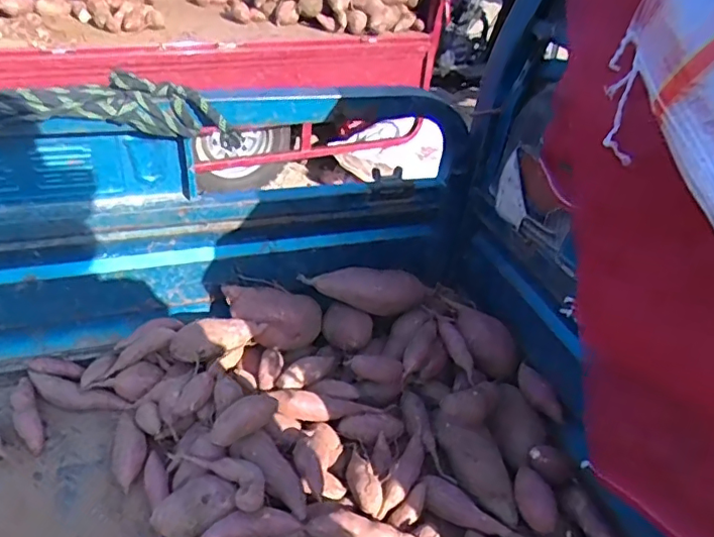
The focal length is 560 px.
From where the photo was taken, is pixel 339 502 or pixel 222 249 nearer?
pixel 339 502

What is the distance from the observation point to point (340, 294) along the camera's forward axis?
0.984 meters

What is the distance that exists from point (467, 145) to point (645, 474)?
57.2 cm

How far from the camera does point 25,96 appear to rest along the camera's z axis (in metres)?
0.692

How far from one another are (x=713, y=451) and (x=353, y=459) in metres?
0.467

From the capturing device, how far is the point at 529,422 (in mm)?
852

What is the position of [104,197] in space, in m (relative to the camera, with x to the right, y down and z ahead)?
(-0.380, -0.107, 0.850)

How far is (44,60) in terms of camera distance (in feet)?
6.857

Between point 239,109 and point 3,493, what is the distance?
0.626 m

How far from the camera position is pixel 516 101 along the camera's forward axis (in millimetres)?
881

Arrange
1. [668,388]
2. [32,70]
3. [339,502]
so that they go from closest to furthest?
[668,388] → [339,502] → [32,70]

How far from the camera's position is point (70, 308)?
921mm

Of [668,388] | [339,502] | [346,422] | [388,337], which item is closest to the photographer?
[668,388]

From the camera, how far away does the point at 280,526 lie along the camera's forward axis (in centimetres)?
71.6

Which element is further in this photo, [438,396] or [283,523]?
[438,396]

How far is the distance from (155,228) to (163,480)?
37.0 cm

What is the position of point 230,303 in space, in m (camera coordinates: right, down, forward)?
(-0.210, 0.058, 0.939)

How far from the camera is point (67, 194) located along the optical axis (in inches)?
32.39

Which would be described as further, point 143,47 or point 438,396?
point 143,47

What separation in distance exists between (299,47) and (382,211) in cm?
189.4

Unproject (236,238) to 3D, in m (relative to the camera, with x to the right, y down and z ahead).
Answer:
(-0.202, -0.050, 0.949)

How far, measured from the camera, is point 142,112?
2.462ft

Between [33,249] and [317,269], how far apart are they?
450 millimetres
